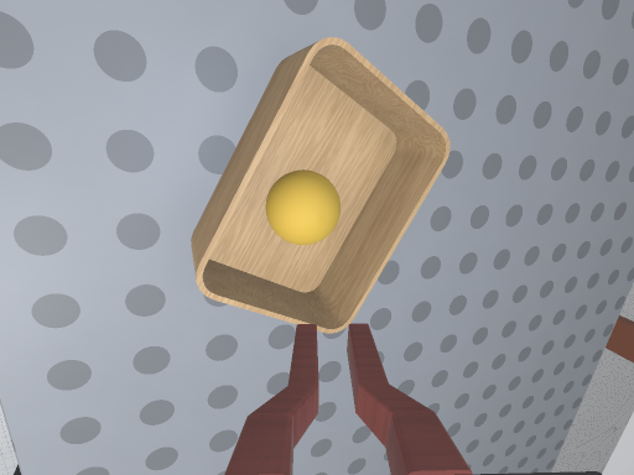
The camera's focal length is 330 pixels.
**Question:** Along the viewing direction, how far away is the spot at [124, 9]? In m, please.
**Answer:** 0.195 m

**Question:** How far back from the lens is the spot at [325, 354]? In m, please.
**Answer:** 0.348 m

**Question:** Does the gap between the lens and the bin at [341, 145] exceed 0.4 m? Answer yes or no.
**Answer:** no

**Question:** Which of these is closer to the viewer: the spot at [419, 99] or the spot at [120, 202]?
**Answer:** the spot at [120, 202]

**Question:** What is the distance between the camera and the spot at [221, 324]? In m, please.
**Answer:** 0.289 m

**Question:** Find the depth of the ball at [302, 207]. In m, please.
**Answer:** 0.219 m

